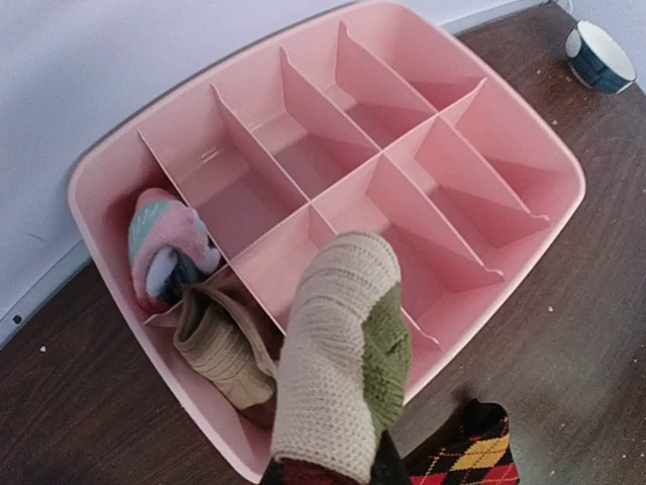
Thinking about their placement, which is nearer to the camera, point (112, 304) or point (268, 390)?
point (268, 390)

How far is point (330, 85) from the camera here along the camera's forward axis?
29.2cm

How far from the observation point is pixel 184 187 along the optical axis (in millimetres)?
263

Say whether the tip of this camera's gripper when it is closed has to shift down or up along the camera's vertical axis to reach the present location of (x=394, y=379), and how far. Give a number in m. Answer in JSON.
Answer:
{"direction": "up", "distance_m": 0.023}

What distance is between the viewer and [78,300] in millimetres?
236

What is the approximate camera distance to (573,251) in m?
0.287

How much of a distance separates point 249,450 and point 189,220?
12.5cm

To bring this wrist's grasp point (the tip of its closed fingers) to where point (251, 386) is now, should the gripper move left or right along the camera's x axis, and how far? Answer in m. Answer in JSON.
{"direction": "left", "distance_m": 0.045}

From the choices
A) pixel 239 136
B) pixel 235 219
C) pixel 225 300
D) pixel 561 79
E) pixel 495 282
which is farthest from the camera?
pixel 561 79

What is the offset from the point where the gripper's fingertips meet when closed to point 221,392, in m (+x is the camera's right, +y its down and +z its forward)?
(-0.064, 0.026, 0.082)

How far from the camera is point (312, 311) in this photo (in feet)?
0.270

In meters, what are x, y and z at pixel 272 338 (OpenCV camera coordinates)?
(-0.033, 0.047, 0.180)

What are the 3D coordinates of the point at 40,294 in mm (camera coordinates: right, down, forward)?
(-272, 39, 236)

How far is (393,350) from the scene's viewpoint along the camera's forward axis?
0.080 m

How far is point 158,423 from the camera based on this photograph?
218mm

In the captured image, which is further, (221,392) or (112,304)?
(112,304)

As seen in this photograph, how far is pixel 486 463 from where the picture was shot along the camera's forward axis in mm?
215

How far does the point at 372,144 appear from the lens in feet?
0.713

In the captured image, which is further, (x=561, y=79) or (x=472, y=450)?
(x=561, y=79)

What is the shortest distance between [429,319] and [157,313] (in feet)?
0.594

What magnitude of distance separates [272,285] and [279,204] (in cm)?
6.6

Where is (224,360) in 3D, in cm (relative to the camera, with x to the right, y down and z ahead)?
(-5.7, 5.7, 16.9)

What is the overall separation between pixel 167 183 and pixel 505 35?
0.466 meters

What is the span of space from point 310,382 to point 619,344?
37.5 centimetres

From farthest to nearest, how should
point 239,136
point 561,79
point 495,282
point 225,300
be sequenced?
point 561,79, point 239,136, point 495,282, point 225,300

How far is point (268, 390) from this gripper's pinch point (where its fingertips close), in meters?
0.095

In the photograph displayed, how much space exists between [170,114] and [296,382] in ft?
0.689
